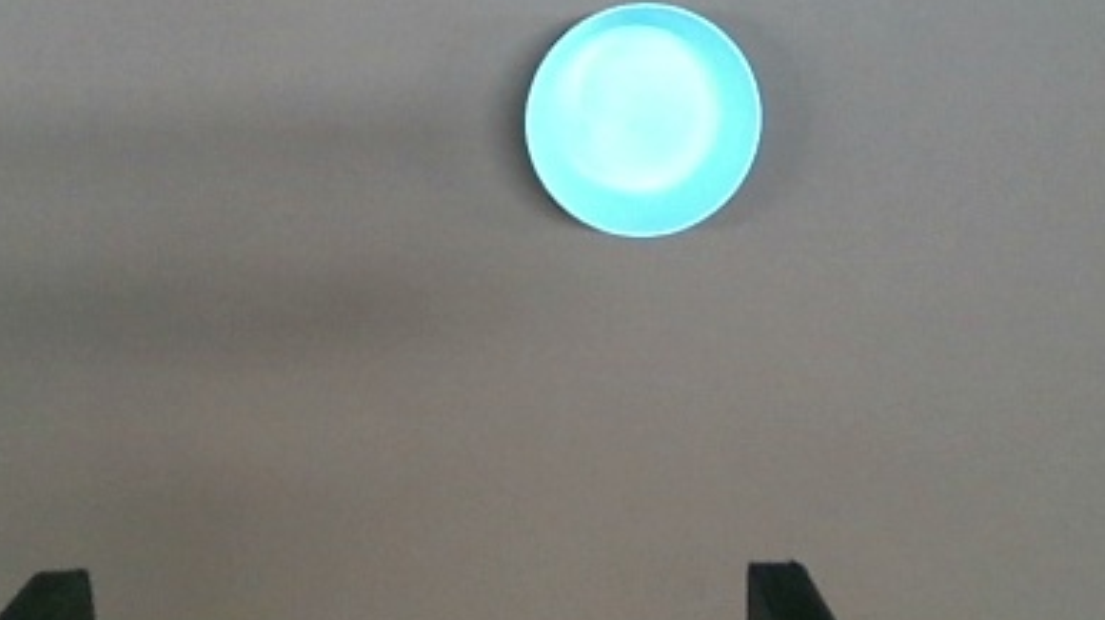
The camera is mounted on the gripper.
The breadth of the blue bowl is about 13 centimeters.
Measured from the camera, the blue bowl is 60 centimeters away.
